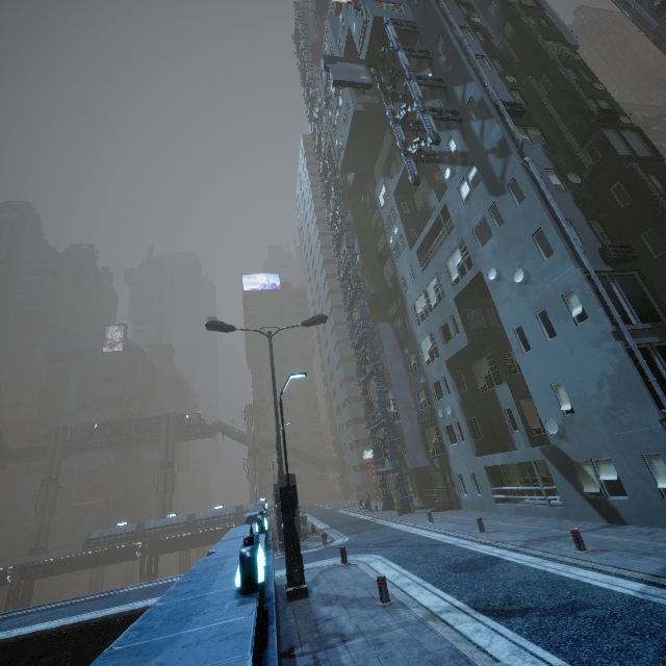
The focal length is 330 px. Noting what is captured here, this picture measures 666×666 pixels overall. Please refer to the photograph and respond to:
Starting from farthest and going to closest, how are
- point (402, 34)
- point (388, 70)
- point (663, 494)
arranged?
point (388, 70) > point (402, 34) > point (663, 494)

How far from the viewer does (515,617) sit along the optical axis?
6500mm

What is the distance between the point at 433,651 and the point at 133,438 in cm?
6379

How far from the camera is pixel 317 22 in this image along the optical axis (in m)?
49.5

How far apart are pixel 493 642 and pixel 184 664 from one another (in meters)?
6.07

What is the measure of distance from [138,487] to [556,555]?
251 ft

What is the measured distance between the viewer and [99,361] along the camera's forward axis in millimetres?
73312

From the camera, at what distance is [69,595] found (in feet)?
226

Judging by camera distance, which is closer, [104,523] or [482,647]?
[482,647]

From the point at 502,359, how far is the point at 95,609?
21719 millimetres

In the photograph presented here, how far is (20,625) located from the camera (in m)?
12.0

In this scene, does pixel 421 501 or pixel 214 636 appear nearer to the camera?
pixel 214 636

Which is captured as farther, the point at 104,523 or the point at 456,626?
the point at 104,523

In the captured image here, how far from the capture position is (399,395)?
26797 mm

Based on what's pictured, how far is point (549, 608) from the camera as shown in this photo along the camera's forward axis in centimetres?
664

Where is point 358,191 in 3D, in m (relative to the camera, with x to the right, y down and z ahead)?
(2.68, -14.81, 34.97)

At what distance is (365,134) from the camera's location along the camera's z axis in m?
29.2

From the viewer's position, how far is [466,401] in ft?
68.9

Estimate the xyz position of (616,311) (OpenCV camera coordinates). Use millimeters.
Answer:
(9740, -733, 11438)

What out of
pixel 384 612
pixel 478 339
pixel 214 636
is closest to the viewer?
pixel 214 636

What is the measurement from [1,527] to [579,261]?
91.4 metres

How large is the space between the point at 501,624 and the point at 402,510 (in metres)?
18.7

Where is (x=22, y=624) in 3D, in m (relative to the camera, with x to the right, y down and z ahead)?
(-11.24, 10.57, 12.05)
